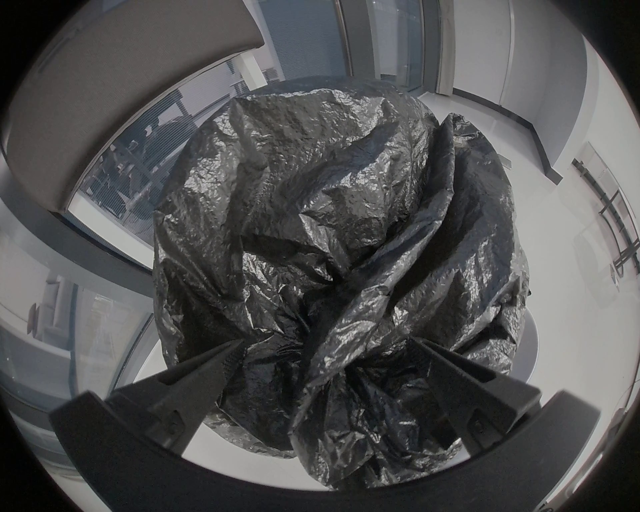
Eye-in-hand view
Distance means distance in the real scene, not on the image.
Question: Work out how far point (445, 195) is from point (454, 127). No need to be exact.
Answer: The distance is about 0.16 metres.

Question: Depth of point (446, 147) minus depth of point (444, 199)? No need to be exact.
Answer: The gap is 0.03 metres.

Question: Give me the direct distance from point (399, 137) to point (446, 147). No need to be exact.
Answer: It's about 0.09 metres.

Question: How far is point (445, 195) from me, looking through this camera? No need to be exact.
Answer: The depth is 0.11 metres.

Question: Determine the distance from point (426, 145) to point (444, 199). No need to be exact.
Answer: Roughly 0.09 metres.

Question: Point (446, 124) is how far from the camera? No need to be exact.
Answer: Somewhere near 0.15 metres.

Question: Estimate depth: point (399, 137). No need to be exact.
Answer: Depth: 0.10 metres.

